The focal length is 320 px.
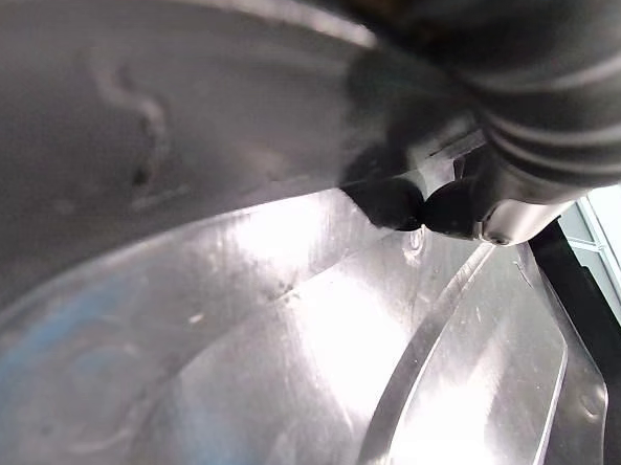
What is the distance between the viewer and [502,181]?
8.1 centimetres

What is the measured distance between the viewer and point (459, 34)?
4.9 centimetres

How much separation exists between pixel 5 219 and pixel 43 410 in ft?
0.172

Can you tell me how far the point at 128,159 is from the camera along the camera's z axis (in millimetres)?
94

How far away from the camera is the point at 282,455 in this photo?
11.4 centimetres

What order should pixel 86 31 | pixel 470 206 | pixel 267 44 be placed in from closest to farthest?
pixel 86 31 < pixel 267 44 < pixel 470 206

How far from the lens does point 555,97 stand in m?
0.047

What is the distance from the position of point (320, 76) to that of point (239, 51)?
24 mm

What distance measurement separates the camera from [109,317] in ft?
0.333

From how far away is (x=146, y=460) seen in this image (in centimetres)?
9.6

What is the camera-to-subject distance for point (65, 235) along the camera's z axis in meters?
0.095

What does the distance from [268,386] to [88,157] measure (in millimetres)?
97

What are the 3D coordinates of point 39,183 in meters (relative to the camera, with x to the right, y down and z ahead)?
(-0.070, -0.013, 0.085)

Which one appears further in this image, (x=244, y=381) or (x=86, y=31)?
(x=244, y=381)

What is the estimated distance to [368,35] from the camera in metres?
0.070

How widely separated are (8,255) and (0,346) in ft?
0.080

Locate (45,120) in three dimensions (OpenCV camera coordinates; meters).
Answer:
(-0.062, -0.026, 0.078)

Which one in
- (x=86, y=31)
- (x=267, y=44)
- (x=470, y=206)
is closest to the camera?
(x=86, y=31)

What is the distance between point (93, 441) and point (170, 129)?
93 mm

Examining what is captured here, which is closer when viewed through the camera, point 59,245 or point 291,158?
point 59,245

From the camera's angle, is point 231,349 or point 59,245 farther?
point 231,349

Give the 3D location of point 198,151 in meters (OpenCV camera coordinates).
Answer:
(-0.036, -0.026, 0.103)

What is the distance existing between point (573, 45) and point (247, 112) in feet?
0.267
